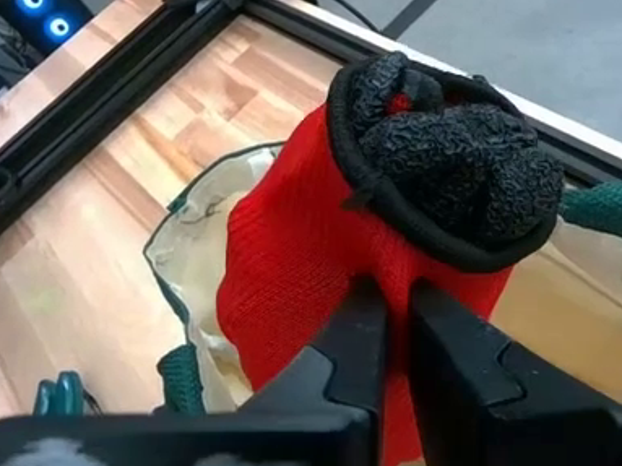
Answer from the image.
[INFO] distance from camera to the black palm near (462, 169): 0.10m.
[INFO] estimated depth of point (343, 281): 0.11m.
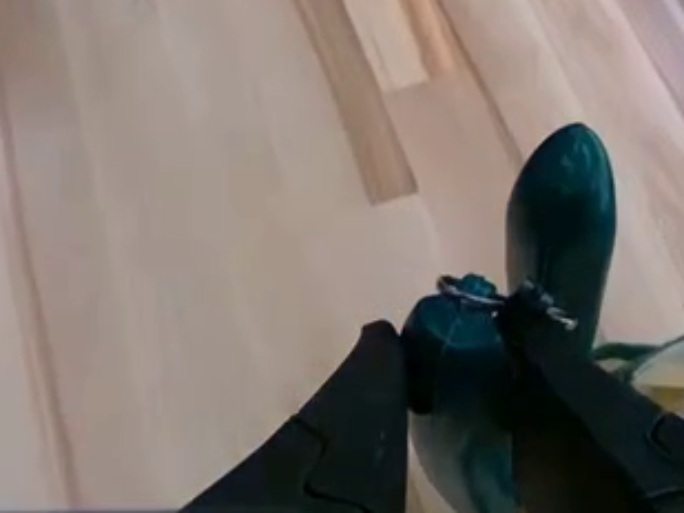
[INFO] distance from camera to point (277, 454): 0.07m.
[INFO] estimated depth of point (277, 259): 0.30m.
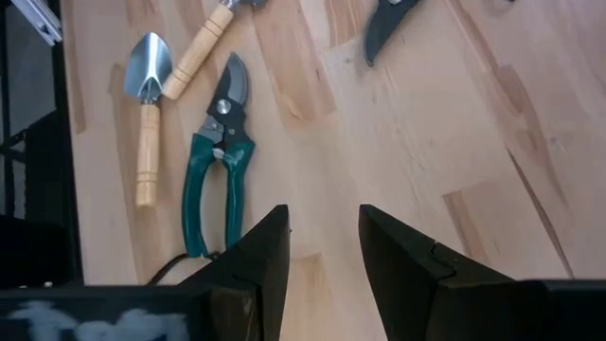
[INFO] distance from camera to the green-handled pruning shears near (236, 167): 0.23m.
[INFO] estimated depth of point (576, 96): 0.17m.
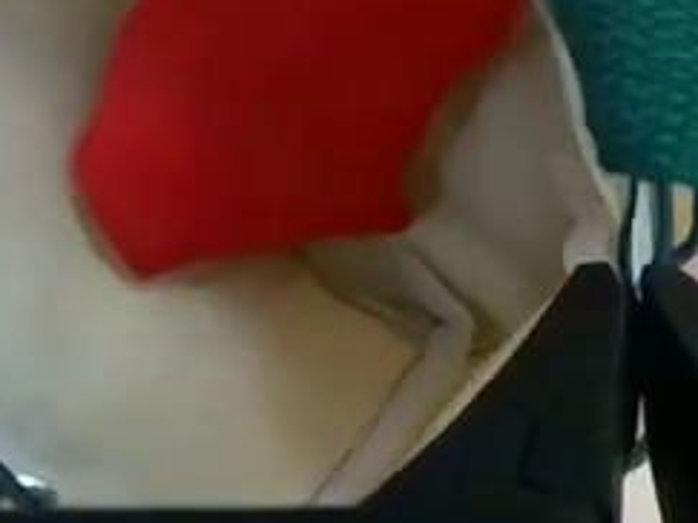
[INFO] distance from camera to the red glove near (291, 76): 0.19m.
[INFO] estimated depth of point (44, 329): 0.19m.
